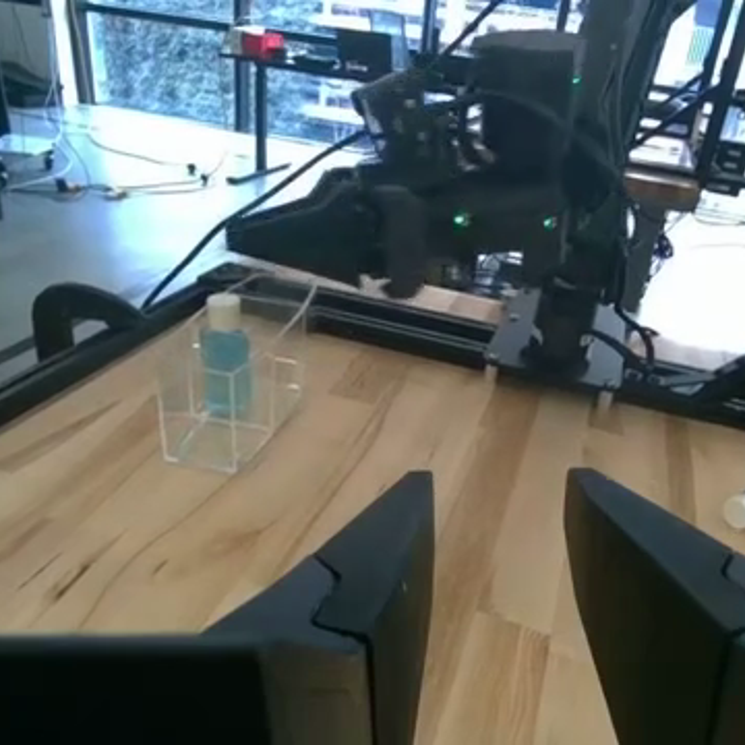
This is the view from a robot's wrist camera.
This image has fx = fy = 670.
hmm, the small blue bottle seen at <222, 340>... left of my hand or right? For the small blue bottle seen at <222, 340>, it's left.
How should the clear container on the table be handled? Grip it gently and keep it upright so that what's inside doesn't tip out.
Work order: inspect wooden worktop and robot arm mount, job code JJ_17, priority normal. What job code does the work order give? JJ_17
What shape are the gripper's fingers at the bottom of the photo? They are wedge-shaped, narrowing towards their tips.
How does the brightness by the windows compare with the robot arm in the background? The window area is very bright and washed out, while the arm looks dark against it.
